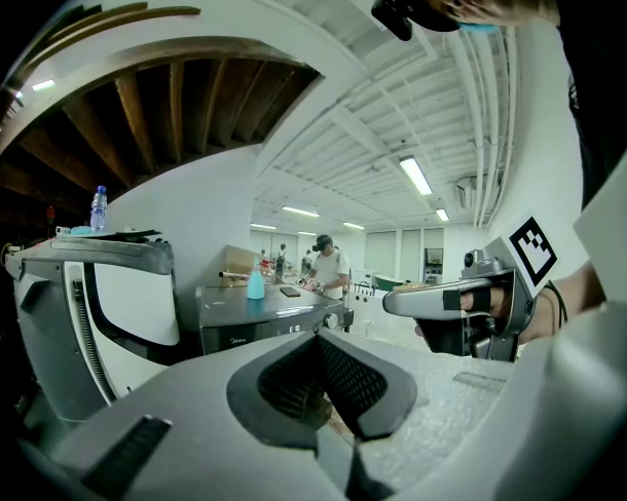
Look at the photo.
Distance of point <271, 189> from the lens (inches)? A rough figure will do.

~139 inches

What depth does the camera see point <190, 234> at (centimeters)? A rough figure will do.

~141 centimeters

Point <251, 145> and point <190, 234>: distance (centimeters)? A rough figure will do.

~135 centimeters

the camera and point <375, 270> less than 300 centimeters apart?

No

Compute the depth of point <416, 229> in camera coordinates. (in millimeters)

~4811 millimeters

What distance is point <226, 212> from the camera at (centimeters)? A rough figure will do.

~169 centimeters

